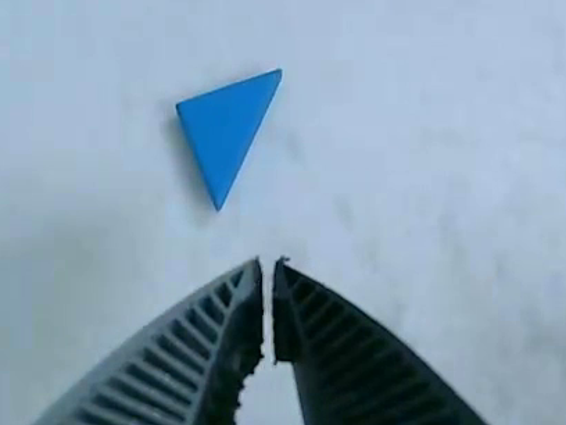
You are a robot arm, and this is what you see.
Input: The point at (40, 379) nearer to the lens than the point at (487, 57)? Answer in JSON.
Output: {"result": true}
Input: please estimate depth for the point at (500, 63)
(Unit: mm) Answer in JSON.
Output: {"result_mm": 204}
Input: The small blue triangle near (228, 132) is how far from the camera (mm)? Answer in JSON.
Output: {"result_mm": 181}
Input: Has the tabletop near (480, 46) got more than 140 mm of space between it and the camera? Answer in JSON.
Output: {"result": true}
Input: Could you estimate how far the point at (414, 222) is from the camera (mm)? Answer in JSON.
Output: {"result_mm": 190}
Input: From the camera's point of view, is the point at (359, 290) more than 300 mm away? Answer in JSON.
Output: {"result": false}
